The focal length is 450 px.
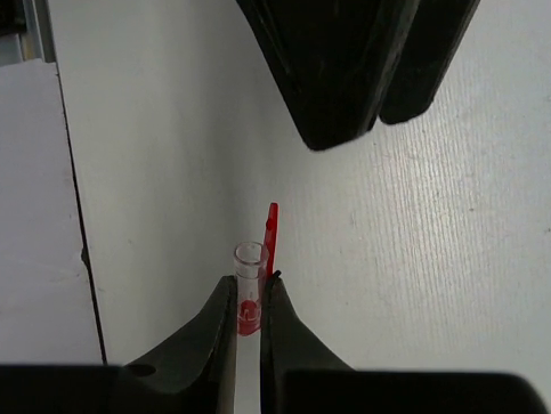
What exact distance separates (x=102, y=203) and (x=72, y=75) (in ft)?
0.333

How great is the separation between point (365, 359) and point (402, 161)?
0.148 metres

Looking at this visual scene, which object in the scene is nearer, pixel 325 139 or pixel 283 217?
pixel 325 139

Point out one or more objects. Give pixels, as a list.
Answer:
- red pen (272,236)

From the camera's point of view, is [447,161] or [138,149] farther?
[138,149]

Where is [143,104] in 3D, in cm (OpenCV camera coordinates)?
(-10.1, -7.8, 34.5)

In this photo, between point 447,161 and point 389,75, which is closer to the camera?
point 389,75

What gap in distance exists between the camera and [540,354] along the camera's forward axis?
31.1cm

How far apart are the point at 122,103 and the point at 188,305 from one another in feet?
0.537

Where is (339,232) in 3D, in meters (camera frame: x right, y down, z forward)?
(0.047, 0.019, 0.328)

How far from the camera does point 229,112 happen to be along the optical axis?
1.105 ft

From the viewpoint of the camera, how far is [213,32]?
1.107 ft

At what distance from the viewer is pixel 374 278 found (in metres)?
0.325

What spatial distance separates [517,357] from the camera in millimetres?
313

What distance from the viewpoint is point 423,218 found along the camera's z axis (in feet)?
1.050

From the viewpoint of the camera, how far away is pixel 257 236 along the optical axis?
1.102 ft

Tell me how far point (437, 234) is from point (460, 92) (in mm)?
100

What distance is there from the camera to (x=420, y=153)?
1.050ft
